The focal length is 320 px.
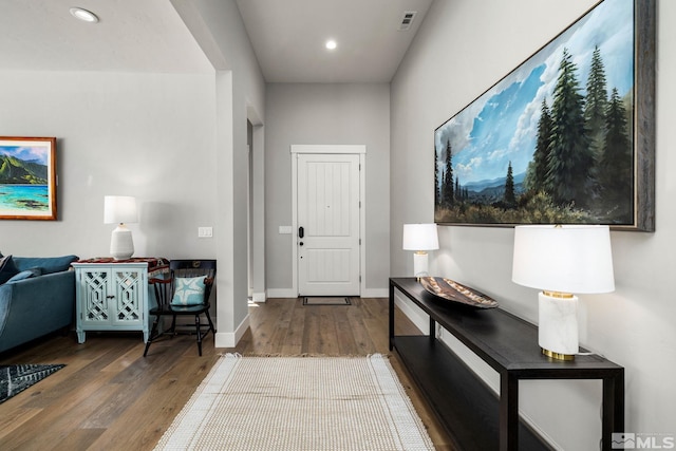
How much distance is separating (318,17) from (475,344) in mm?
3231

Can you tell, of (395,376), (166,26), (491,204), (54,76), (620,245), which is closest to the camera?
(620,245)

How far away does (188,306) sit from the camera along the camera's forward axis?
2854 millimetres

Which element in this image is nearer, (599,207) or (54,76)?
(599,207)

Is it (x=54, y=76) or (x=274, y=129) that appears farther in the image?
(x=274, y=129)

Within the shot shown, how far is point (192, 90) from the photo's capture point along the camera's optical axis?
3521 mm

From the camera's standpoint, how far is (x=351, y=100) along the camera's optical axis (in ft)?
15.4

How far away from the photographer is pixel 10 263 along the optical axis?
119 inches

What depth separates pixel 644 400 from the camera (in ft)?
3.54

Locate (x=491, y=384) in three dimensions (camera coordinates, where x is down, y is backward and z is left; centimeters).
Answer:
(99, -200, -95)

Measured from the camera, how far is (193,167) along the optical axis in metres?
3.54

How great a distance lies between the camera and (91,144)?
3.51 metres

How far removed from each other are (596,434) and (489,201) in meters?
1.21

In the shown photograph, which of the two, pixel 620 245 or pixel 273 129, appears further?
pixel 273 129

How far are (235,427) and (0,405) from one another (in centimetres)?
154

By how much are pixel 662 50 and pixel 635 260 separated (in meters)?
0.68

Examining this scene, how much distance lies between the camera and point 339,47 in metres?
3.71

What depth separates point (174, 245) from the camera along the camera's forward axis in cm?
354

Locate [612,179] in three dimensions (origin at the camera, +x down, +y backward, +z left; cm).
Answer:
(-17, -115, -98)

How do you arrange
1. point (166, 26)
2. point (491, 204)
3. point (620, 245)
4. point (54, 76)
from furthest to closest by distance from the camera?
point (54, 76), point (166, 26), point (491, 204), point (620, 245)

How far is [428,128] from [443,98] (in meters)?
0.38

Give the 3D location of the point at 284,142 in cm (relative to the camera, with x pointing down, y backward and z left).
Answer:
(-121, -466, 77)

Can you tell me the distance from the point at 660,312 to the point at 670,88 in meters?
0.70
